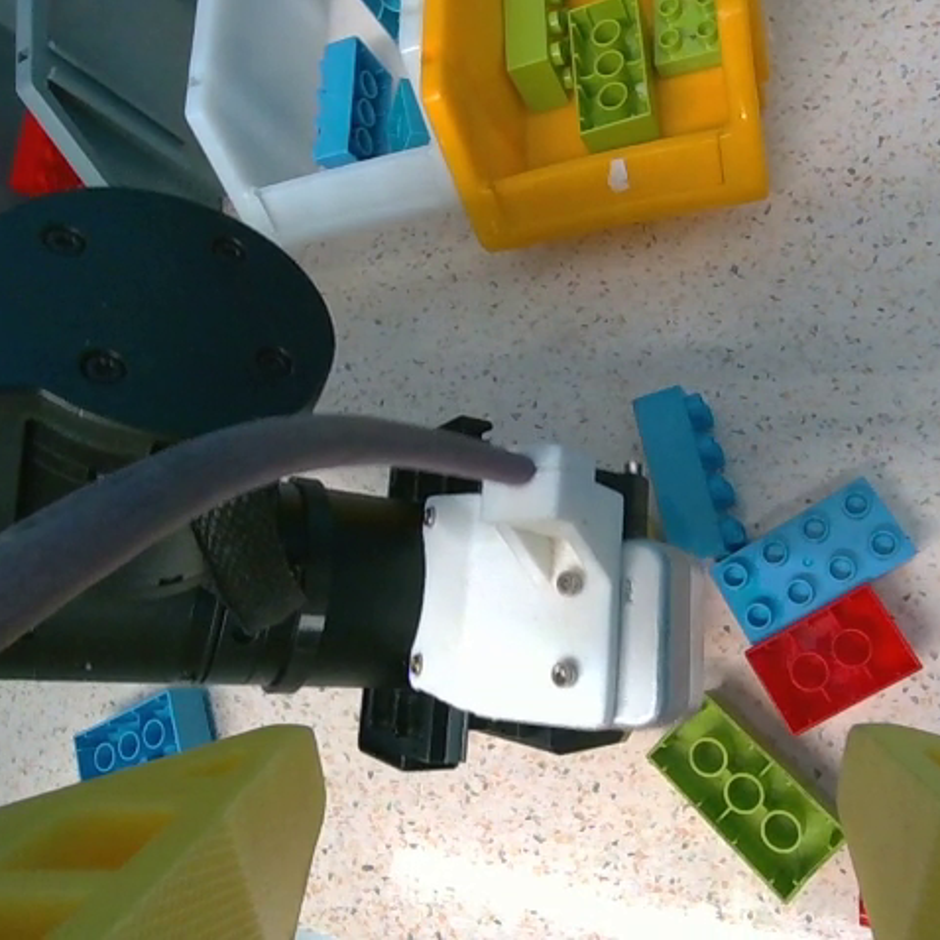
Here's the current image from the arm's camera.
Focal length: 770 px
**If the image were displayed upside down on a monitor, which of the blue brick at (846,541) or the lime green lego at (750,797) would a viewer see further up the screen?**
the lime green lego

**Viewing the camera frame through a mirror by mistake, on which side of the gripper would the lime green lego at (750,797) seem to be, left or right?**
left

